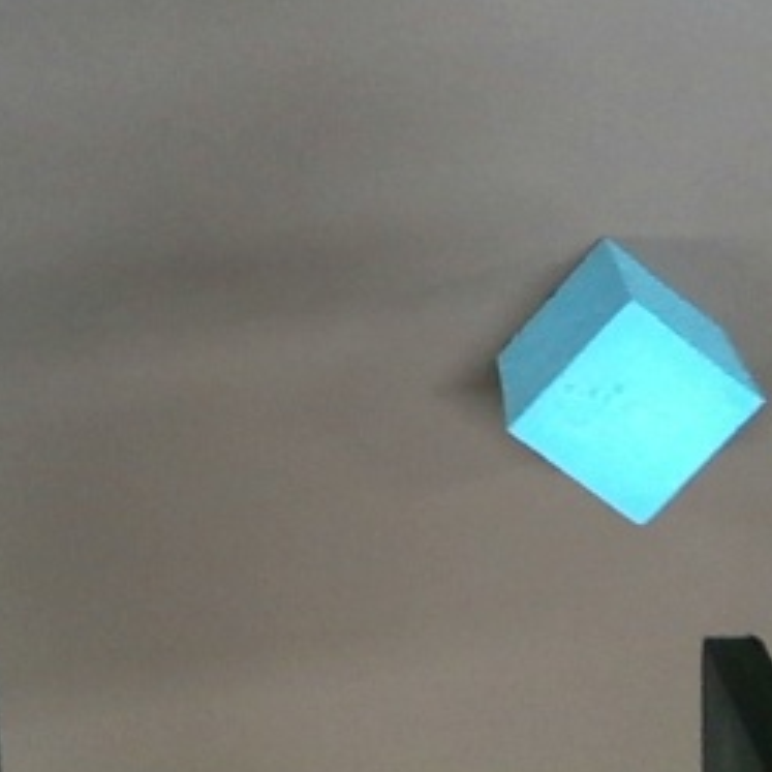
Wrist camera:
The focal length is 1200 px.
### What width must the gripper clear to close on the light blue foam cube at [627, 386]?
3.1 inches

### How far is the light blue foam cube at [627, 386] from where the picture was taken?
15.3 inches

